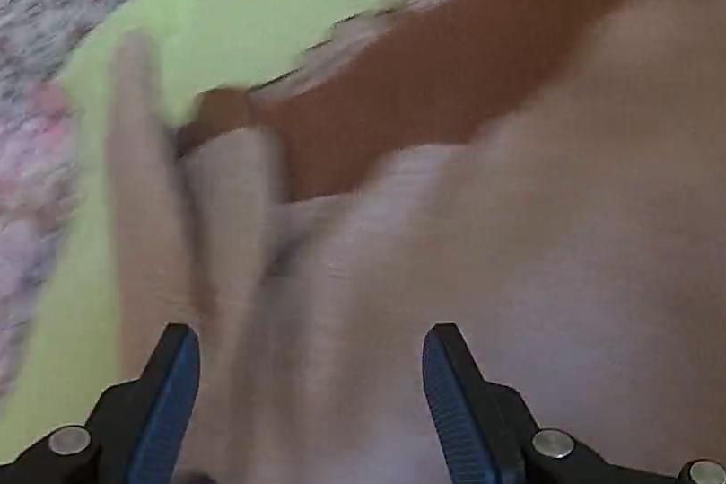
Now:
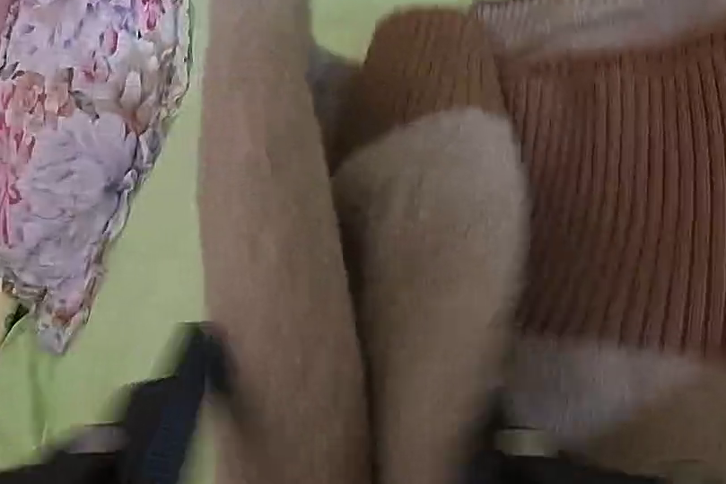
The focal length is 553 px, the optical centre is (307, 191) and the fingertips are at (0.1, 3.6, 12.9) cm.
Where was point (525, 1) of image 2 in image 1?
[273, 83]
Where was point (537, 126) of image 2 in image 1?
[276, 126]
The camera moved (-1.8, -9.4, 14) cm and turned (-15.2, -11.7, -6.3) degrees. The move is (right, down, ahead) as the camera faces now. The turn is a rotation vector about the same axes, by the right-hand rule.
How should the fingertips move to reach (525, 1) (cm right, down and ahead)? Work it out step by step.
Match in image 1: (273, 83)
Lens distortion: too large to triangulate
Depth ≈ 18.8 cm
Right of the camera ≈ 8.2 cm
Down from the camera ≈ -7.2 cm
Offset = (right, down, depth) - fingertips = (8.2, -7.2, 18.8) - (0.1, 3.6, 12.9) = (8.1, -10.8, 5.9) cm
Between the fingers? no
